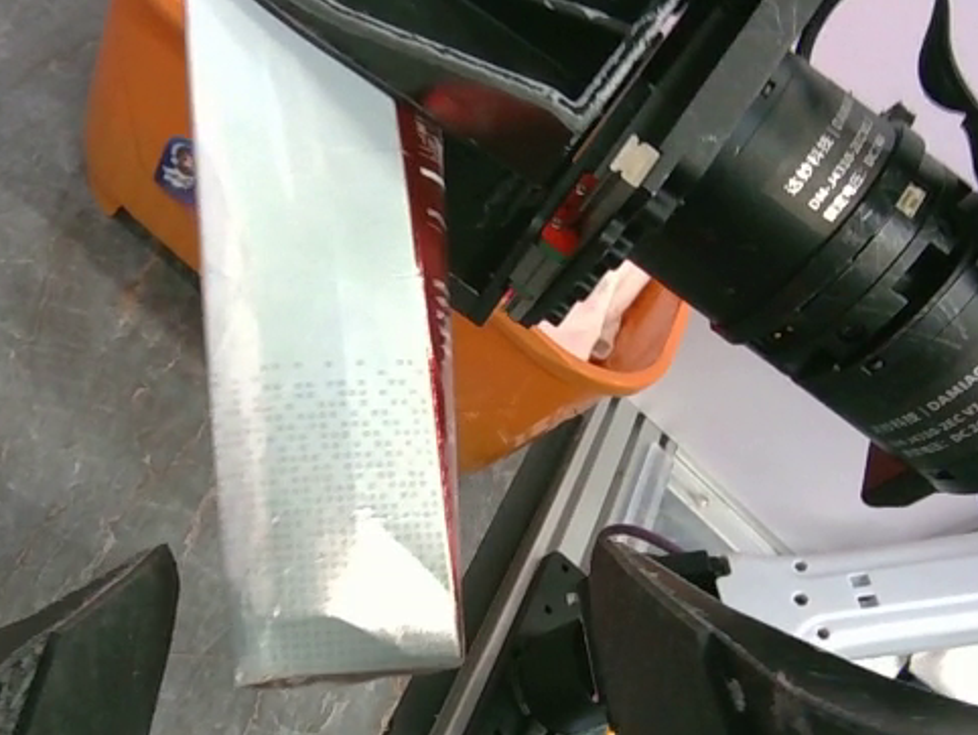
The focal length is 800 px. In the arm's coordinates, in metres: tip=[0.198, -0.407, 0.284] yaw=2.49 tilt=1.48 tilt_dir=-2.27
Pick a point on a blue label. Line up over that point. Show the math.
Blue label: at (173, 173)
Spot straight below the gripper: (382, 565)
Error right in the picture ≈ -0.035 m
Error up in the picture ≈ 0.312 m
Picture right, in the arm's axes = (cos(yaw), sin(yaw)) = (cos(2.49), sin(2.49)) = (-0.795, 0.606)
Picture up, in the arm's axes = (-sin(yaw), cos(yaw)) = (-0.606, -0.795)
Move = error right × picture right + error up × picture up = -0.035 × (-0.795, 0.606) + 0.312 × (-0.606, -0.795) = (-0.161, -0.269) m
New position = tip + move = (0.198, -0.407) + (-0.161, -0.269) = (0.037, -0.676) m
Length of the move = √((-0.161)² + (-0.269)²) = 0.313 m
Already lined up (within 0.02 m)? 0.313 ≥ 0.02, so no
